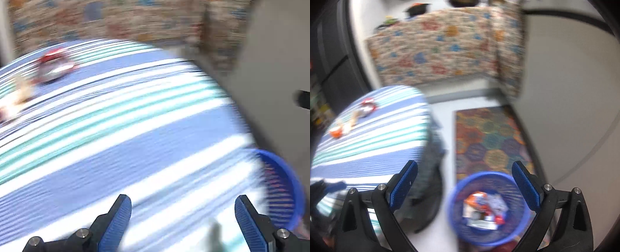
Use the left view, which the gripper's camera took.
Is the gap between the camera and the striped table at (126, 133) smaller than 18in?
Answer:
Yes.
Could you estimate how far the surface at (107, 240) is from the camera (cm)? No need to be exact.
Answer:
Depth: 7cm.
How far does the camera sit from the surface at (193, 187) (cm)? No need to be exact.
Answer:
Estimated at 16cm.
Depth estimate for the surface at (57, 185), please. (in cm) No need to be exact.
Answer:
About 15cm from the camera.
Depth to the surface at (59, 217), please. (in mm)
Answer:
About 128mm.
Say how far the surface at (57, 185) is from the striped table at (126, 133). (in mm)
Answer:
Around 93mm, point to point.
